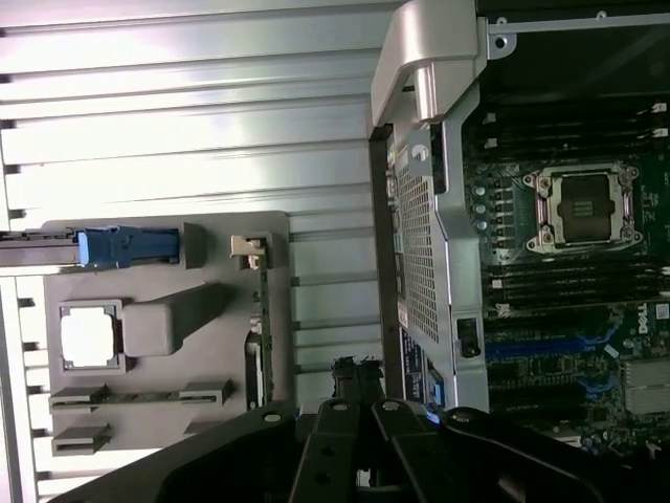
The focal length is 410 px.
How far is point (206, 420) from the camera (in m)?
0.366
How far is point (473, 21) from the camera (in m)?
0.198
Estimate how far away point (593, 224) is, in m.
0.352
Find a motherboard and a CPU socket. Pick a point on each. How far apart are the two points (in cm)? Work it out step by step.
Motherboard: pixel (568, 178), depth ~ 35.0 cm
CPU socket: pixel (582, 201), depth ~ 35.1 cm
Difference in the image plane ~ 2.3 cm
Depth difference = 35.1 - 35.0 = 0.1 cm
Distance = sqrt(difference in the image plane**2 + depth difference**2) = sqrt(2.3**2 + 0.1**2) = 2.3 cm
